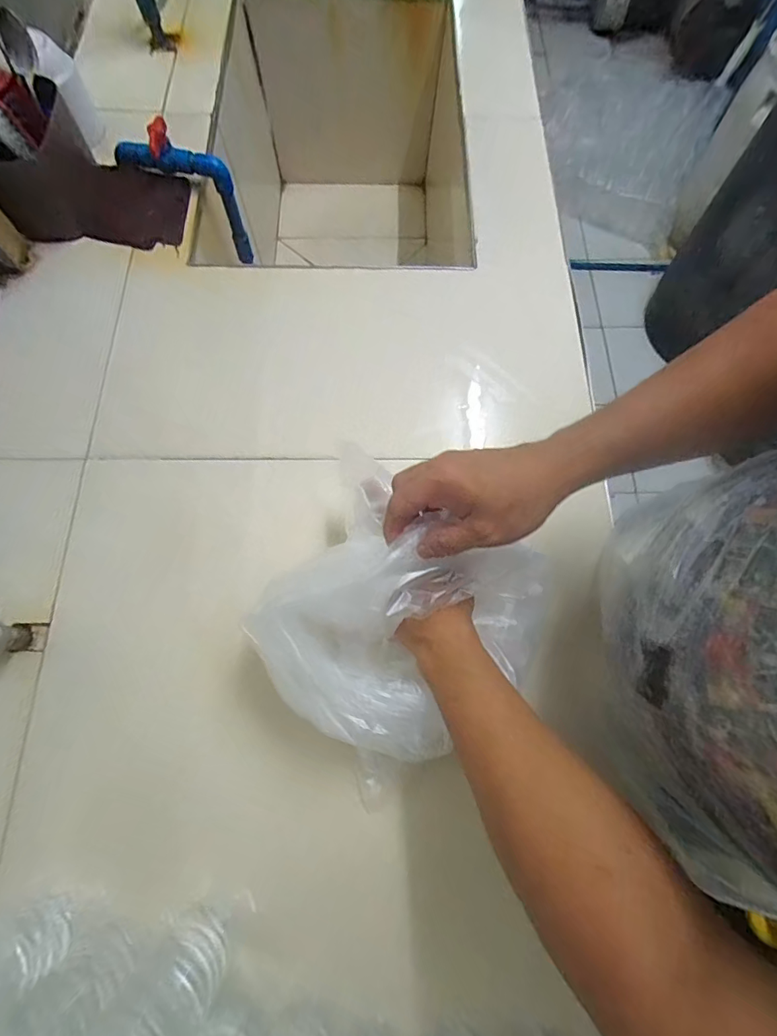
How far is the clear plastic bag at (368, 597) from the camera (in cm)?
40.1
